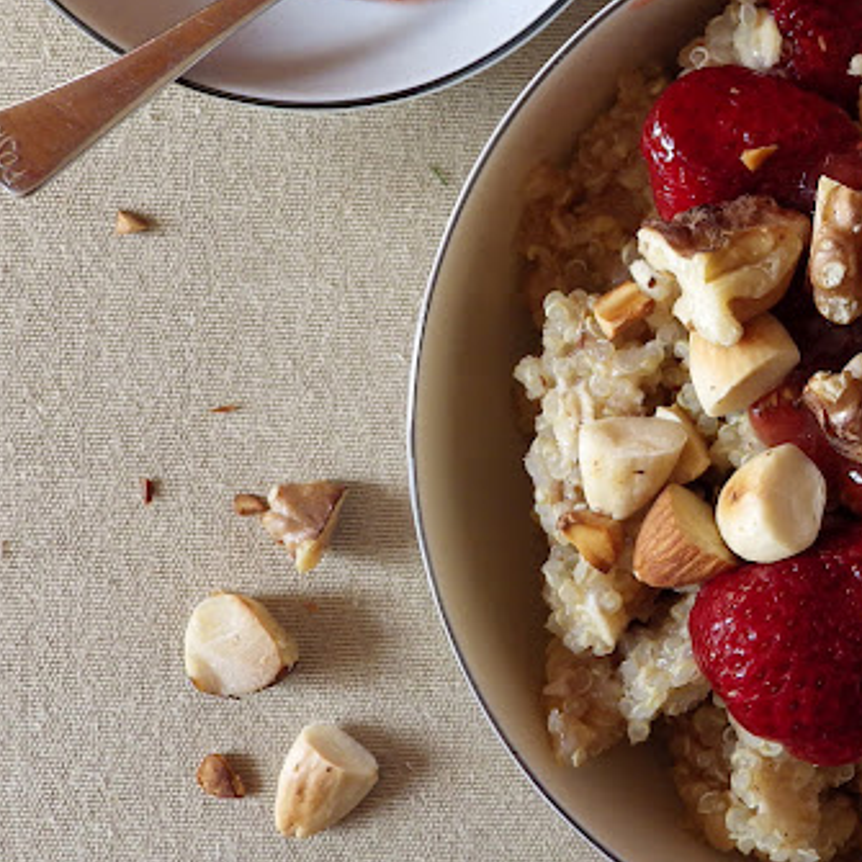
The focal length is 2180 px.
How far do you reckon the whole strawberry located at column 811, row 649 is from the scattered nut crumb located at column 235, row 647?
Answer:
about 100mm
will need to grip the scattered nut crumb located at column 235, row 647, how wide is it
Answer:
about 15mm
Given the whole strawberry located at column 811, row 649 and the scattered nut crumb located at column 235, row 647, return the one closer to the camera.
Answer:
the whole strawberry
